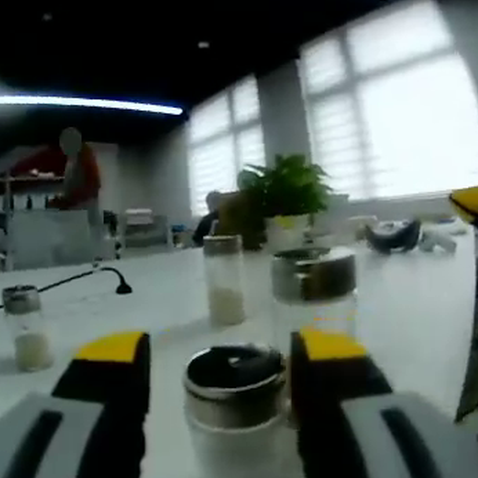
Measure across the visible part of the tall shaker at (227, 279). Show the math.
True size: about 5.2 cm
Endpoints: (207, 280), (244, 279)
Apparent size = sqrt((244 - 207)^2 + (280 - 279)^2) = 37 px
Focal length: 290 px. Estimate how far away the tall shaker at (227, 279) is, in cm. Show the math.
Distance from the camera = focal length * true size / apparent size = 290 * 5.2 / 37 = 40.8 cm
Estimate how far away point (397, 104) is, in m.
2.04
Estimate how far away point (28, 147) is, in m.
4.30
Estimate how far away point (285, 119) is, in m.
3.06
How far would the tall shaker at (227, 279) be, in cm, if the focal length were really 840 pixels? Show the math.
Distance from the camera = focal length * true size / apparent size = 840 * 5.2 / 37 = 118.1 cm
